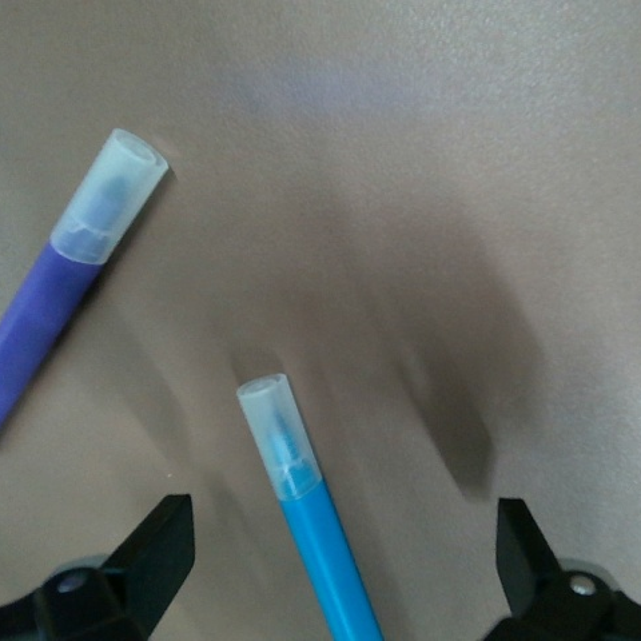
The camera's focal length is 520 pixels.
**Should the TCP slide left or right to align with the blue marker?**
Should be left.

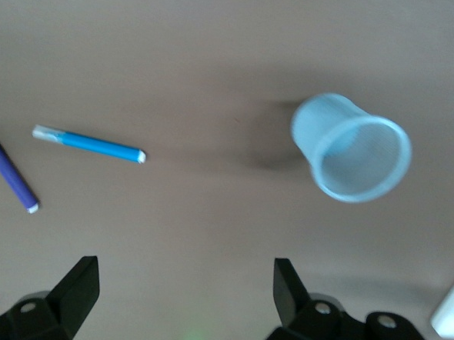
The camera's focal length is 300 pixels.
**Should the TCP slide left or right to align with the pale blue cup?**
Should be right.

